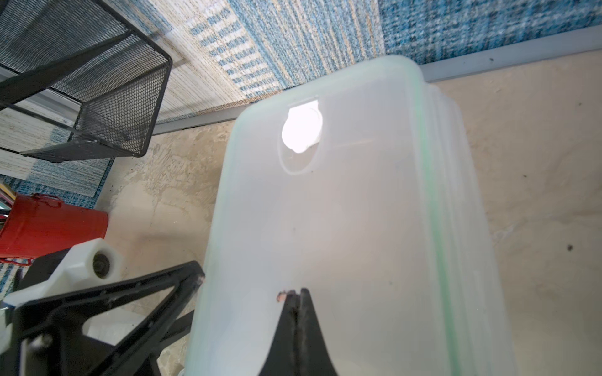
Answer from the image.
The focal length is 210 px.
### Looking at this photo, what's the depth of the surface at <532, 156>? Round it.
5 inches.

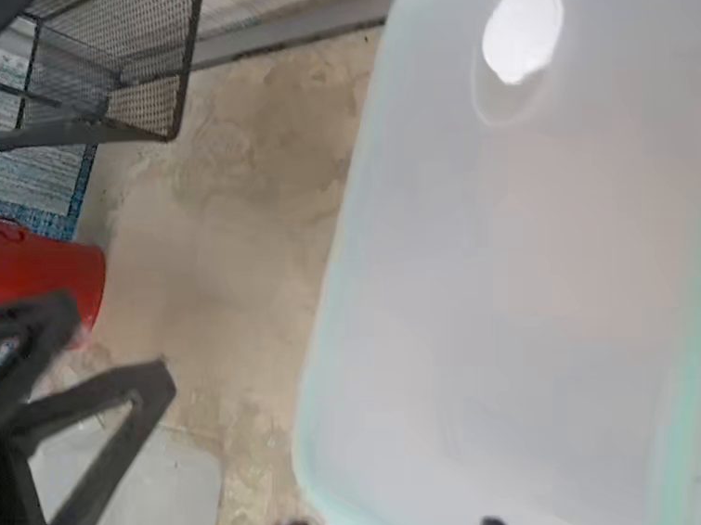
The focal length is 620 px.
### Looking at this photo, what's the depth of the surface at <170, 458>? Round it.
18 inches.

